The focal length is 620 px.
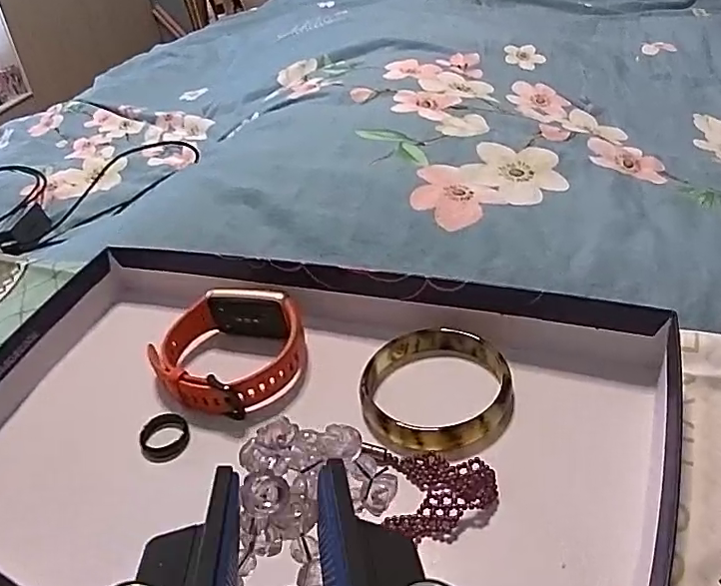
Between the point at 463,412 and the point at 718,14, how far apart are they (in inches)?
51.24

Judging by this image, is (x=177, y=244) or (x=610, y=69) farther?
(x=610, y=69)

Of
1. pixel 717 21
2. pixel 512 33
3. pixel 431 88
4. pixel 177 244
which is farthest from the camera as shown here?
pixel 717 21

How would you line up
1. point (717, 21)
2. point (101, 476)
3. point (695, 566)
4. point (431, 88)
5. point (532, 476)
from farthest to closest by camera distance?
1. point (717, 21)
2. point (431, 88)
3. point (101, 476)
4. point (532, 476)
5. point (695, 566)

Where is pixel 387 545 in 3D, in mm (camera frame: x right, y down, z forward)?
(5, 41, 94)

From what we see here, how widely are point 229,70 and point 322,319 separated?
936 millimetres

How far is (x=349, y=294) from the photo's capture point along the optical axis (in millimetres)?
285

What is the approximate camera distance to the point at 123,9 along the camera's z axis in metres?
2.51

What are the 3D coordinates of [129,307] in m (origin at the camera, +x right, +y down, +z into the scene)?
(-0.132, 0.008, 0.336)

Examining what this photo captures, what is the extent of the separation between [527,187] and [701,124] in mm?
356

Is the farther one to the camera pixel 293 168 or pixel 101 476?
pixel 293 168

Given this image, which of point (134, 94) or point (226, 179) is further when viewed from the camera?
point (134, 94)

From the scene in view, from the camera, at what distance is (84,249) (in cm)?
55.4

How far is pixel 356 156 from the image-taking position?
0.55 meters

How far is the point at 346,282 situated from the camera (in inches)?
11.18

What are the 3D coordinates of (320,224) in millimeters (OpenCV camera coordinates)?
(-33, -57, 503)

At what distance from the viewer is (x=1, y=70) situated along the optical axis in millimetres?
2141

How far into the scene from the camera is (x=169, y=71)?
3.801ft

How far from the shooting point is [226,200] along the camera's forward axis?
54.3 cm

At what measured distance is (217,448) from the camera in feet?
0.80

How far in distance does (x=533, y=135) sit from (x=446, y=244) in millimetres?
210

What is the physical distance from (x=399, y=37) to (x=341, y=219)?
46.6cm

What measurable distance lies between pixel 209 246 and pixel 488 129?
29.9 centimetres
